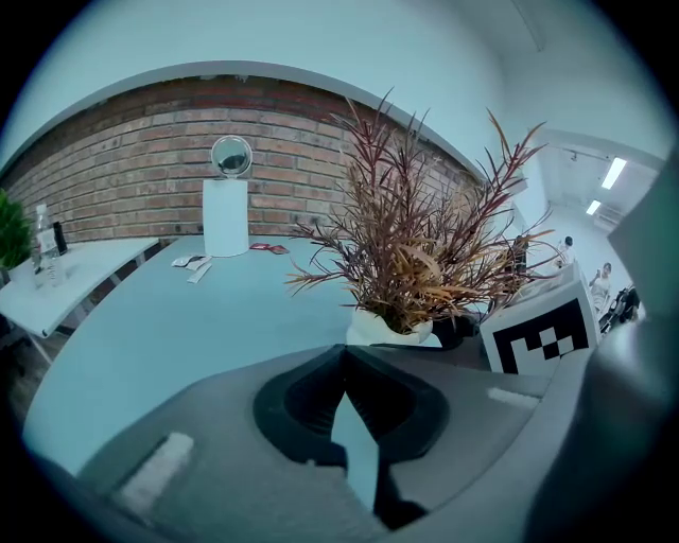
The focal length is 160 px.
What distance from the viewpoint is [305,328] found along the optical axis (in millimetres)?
235

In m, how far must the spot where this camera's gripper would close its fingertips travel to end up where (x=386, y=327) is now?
0.062

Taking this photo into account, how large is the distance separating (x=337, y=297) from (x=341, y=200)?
0.533 meters

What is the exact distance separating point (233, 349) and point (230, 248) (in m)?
0.330

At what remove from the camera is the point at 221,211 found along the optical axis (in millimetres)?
353

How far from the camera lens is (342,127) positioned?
0.559 meters

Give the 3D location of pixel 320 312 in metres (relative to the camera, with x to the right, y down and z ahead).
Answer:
(-0.035, 0.077, 0.276)

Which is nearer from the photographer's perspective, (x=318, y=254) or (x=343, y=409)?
(x=343, y=409)

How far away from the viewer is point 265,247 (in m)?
0.506

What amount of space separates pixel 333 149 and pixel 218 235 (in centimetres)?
56.8

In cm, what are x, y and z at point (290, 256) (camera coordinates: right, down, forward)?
(-15.7, -4.0, 48.4)

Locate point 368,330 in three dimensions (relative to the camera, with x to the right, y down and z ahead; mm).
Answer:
(30, 66, 163)

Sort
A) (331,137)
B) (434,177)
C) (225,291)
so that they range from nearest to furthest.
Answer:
1. (225,291)
2. (331,137)
3. (434,177)

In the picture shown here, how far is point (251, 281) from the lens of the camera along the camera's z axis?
319mm

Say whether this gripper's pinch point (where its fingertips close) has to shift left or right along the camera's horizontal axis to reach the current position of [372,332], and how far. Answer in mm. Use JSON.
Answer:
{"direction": "right", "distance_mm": 26}

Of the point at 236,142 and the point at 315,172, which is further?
the point at 315,172

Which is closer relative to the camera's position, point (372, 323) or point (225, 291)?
point (372, 323)

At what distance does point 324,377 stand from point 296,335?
0.514 feet

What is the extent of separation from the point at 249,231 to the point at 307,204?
0.270m

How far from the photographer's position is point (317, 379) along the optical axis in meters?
0.072

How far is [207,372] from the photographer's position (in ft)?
0.435

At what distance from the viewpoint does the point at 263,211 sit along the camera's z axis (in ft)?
1.966

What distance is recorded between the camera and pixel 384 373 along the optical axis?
6.7 cm

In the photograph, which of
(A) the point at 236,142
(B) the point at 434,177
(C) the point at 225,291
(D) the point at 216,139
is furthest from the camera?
(B) the point at 434,177

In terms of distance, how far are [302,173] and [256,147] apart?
0.212 metres

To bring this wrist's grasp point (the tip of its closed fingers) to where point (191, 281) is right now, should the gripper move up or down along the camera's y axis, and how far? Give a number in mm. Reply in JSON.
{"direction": "up", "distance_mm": 26}

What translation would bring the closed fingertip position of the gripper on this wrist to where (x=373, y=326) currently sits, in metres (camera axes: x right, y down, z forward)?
(0.027, 0.007, 0.051)
